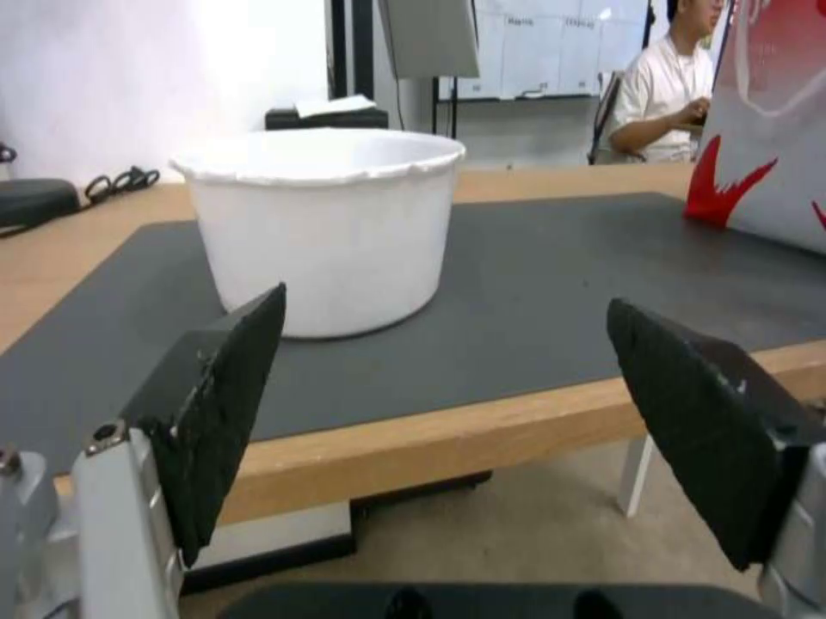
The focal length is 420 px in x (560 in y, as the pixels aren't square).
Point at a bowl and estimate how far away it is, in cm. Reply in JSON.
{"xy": [323, 233], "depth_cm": 27.4}
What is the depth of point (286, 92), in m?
0.77
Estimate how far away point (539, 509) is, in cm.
122.9
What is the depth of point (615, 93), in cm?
196.9
